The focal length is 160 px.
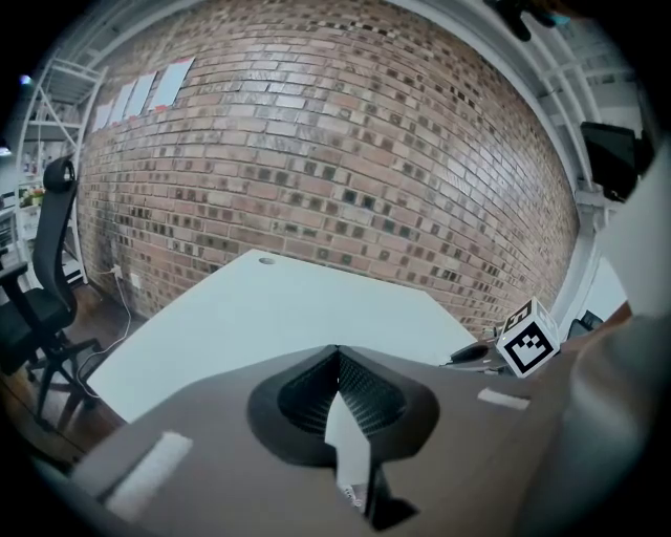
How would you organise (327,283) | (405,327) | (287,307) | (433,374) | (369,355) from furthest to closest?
1. (327,283)
2. (405,327)
3. (287,307)
4. (369,355)
5. (433,374)

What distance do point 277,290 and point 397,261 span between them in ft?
1.692

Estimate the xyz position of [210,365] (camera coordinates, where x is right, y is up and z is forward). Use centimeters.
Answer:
(-15.7, -12.6, 15.1)

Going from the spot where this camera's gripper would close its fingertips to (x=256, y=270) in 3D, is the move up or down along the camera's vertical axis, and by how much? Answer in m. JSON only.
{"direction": "up", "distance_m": 0.045}

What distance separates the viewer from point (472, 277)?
0.725 m

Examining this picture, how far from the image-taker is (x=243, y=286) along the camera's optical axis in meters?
0.337

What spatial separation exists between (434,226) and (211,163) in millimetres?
971

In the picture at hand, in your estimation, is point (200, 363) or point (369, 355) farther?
point (200, 363)

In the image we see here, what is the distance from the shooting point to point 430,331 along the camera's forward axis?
376mm

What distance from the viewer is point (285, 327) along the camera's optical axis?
265 mm

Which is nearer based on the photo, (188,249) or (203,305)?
(203,305)

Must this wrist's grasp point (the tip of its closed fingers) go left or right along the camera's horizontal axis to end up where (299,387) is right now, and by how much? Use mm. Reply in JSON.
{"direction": "left", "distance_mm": 25}

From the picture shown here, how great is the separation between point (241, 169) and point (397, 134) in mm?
614

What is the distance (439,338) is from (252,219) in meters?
0.736

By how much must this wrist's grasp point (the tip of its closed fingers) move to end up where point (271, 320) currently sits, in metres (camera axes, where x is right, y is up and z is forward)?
(-0.122, -0.045, 0.160)

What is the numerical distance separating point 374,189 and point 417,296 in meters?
0.468

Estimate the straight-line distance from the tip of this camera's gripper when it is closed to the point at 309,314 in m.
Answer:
0.226

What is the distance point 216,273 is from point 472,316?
53.53 inches

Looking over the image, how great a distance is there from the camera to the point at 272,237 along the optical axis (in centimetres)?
58.9

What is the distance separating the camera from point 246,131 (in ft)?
1.445

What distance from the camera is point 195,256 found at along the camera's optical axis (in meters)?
0.581

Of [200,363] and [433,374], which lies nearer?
[433,374]

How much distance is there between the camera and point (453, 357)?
225 mm

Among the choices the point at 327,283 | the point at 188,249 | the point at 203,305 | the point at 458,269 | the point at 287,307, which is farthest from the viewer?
the point at 458,269

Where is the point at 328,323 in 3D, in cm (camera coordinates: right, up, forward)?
(-0.9, -11.6, 31.2)

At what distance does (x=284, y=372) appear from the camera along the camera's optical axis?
69 millimetres

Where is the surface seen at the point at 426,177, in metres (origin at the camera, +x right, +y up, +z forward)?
(0.383, 0.369, 0.543)
